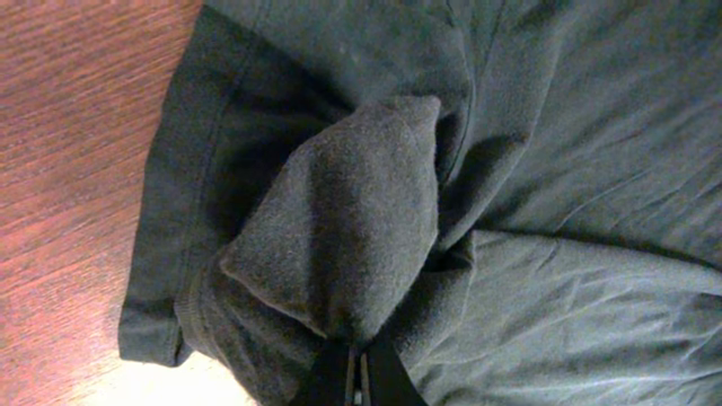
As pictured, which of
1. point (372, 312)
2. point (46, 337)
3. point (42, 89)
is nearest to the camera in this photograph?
point (372, 312)

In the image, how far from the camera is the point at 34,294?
15.8cm

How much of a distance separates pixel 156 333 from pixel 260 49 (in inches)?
5.39

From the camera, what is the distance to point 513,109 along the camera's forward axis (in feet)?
0.617

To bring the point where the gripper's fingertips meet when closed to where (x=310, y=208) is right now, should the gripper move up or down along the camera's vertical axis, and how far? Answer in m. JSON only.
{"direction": "up", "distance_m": 0.032}

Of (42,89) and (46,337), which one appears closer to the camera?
(42,89)

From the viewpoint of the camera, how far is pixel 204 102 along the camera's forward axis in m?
0.152

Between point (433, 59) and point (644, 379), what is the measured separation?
28.6 cm

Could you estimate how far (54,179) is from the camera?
14.8cm

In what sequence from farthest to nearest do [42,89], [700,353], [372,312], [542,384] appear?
[700,353] > [542,384] > [42,89] > [372,312]

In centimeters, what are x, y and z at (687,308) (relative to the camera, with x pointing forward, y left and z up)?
(26.8, -24.1, -7.7)

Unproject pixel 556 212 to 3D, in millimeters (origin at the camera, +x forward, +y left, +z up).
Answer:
(217, -116, -5)

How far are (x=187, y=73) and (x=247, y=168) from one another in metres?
0.045

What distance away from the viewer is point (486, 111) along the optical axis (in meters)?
0.186

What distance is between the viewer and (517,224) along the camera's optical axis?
0.697ft

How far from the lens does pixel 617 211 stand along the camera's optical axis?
0.229 metres

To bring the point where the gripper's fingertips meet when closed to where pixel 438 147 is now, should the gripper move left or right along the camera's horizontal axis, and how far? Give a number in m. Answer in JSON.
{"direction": "right", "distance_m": 0.039}

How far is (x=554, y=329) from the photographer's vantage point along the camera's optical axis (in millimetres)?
241

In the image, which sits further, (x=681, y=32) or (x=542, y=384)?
(x=542, y=384)

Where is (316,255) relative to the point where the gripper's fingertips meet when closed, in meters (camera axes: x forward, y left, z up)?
(0.007, 0.012, 0.019)

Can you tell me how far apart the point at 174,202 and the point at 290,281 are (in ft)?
0.287

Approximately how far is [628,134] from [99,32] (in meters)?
0.270

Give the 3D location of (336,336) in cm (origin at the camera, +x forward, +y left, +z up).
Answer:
(8.2, 0.6, -3.0)

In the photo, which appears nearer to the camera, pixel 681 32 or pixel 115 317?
pixel 115 317

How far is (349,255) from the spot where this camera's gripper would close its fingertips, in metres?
0.020

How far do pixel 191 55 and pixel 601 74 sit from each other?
0.682 feet

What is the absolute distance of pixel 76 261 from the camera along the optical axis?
158 millimetres
